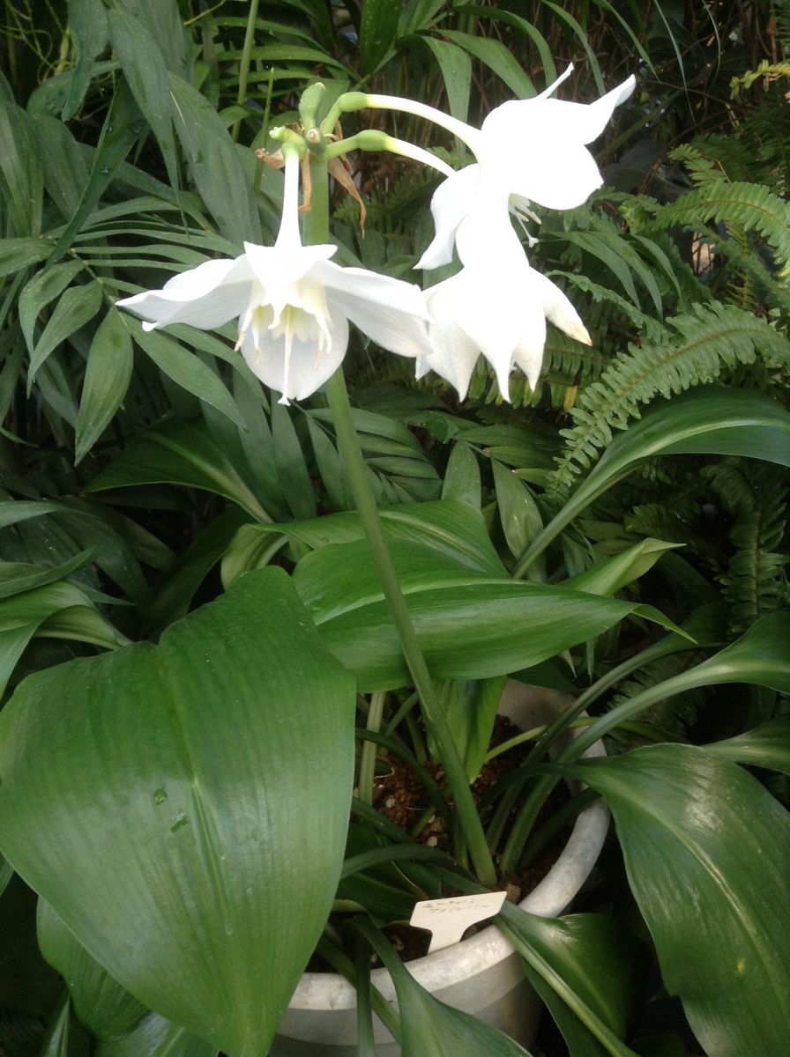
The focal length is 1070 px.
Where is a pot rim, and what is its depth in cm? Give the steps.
Pixel: (488, 937)
Opposite edges: (294, 1010), (608, 826)
Size in pixels = sqrt((608 - 294)^2 + (1010 - 826)^2) = 364 px
True size ≈ 27.1 cm
Distance = focal length * true size / size in pixels = 1070 * 27.1 / 364 = 79.7 cm
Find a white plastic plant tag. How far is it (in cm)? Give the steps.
Pixel: (454, 915)
Opposite edges: (414, 927), (507, 893)
Size in pixels = sqrt((507 - 414)^2 + (927 - 893)^2) = 99 px
True size ≈ 7.0 cm
Distance = focal length * true size / size in pixels = 1070 * 7.0 / 99 = 75.7 cm
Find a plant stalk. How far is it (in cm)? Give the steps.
Pixel: (390, 572)
Opposite edges: (310, 154), (484, 883)
Size in pixels = sqrt((484 - 310)^2 + (883 - 154)^2) = 749 px
True size ≈ 45.5 cm
Distance = focal length * true size / size in pixels = 1070 * 45.5 / 749 = 65.0 cm
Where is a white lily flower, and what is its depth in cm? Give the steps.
Pixel: (291, 306)
Opposite edges: (120, 301), (426, 318)
Size in pixels = sqrt((426 - 120)^2 + (318 - 301)^2) = 306 px
True size ≈ 15.1 cm
Distance = focal length * true size / size in pixels = 1070 * 15.1 / 306 = 52.8 cm
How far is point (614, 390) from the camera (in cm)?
92.9
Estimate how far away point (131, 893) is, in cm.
54.7
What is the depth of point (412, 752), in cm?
103.9
